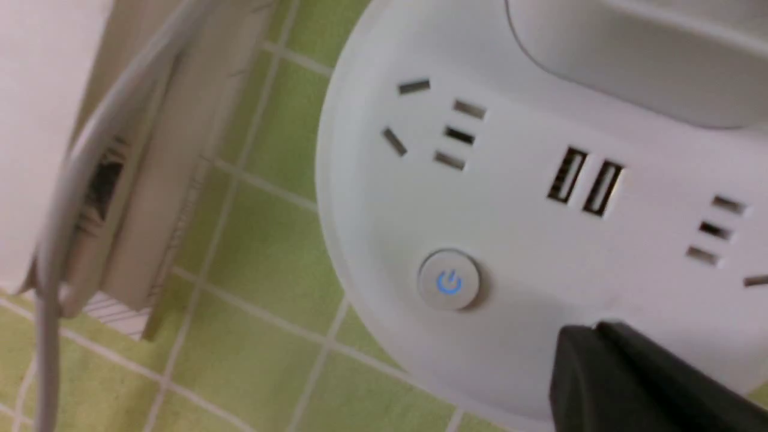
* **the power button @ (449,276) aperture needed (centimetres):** 1.5
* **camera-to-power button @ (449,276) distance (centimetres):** 13.2
